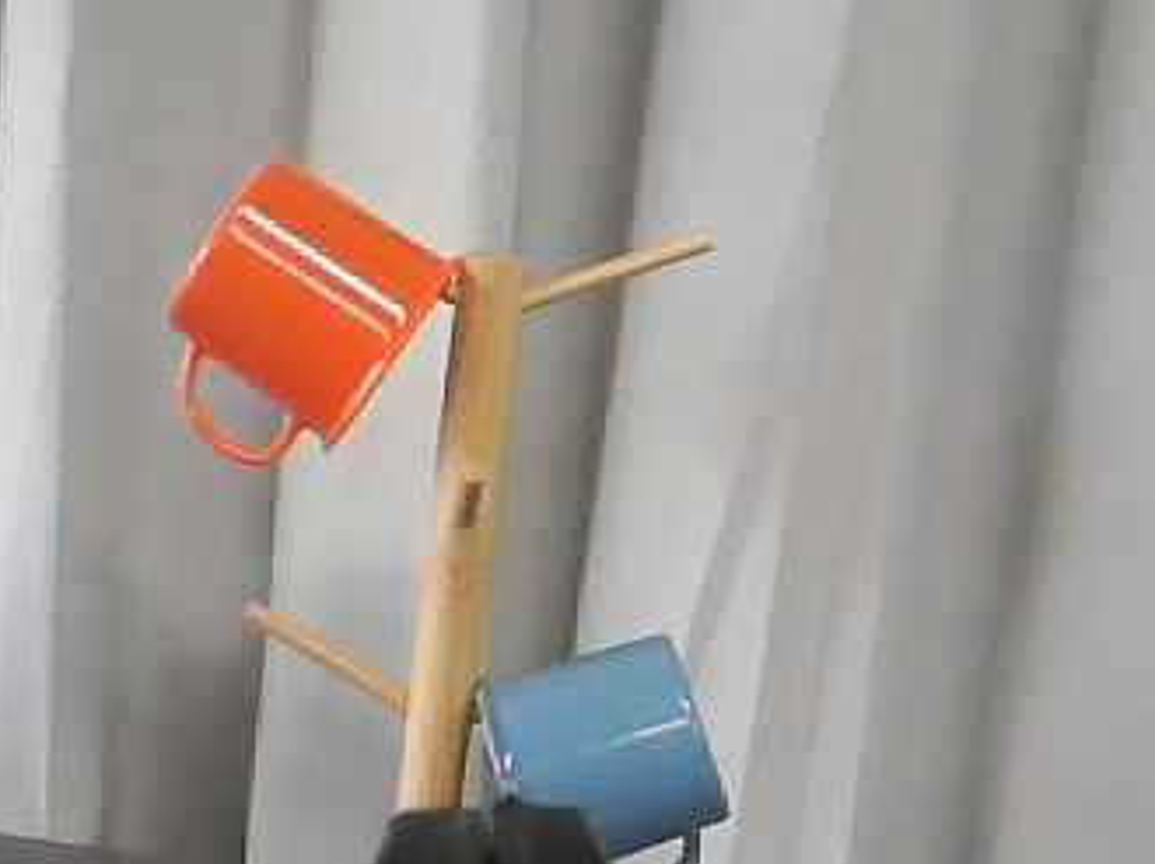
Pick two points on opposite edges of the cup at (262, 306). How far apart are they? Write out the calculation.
True span ≈ 6.8 cm
Endpoints: (195, 262), (378, 384)
Span in pixels = √((378 − 195)² + (384 − 262)²) = 220 px
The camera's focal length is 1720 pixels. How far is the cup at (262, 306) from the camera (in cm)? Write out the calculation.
Distance = focal length × true span / span in pixels = 1720 × 6.8 / 220 = 53.2 cm
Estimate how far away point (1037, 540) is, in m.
0.685
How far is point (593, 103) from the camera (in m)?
0.690
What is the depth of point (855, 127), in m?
0.646
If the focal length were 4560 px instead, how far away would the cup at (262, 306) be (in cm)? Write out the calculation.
Distance = focal length × true span / span in pixels = 4560 × 6.8 / 220 = 140.9 cm
